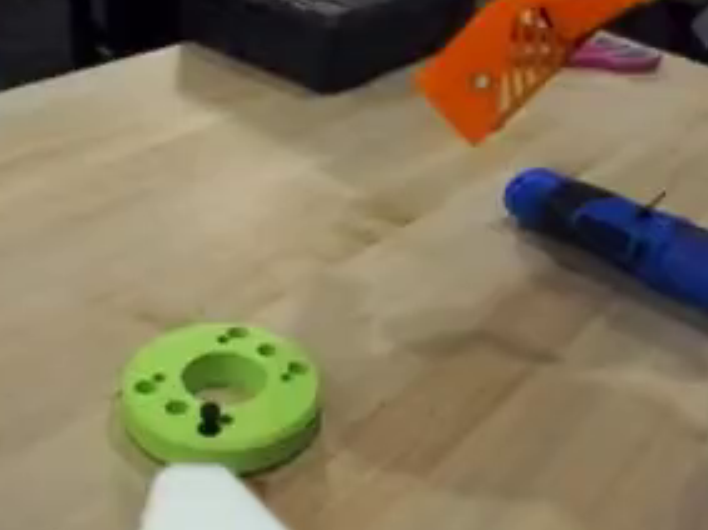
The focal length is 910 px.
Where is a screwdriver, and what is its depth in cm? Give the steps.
Pixel: (691, 261)
Edge pixels: (668, 293), (698, 227)
Apparent size = sqrt((698 - 668)^2 + (293 - 227)^2) = 72 px
Actual size ≈ 4.2 cm
Distance from the camera = focal length * actual size / apparent size = 910 * 4.2 / 72 = 53.1 cm
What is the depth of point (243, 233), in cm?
55.1
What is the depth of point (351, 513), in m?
0.382
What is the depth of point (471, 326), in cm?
50.6
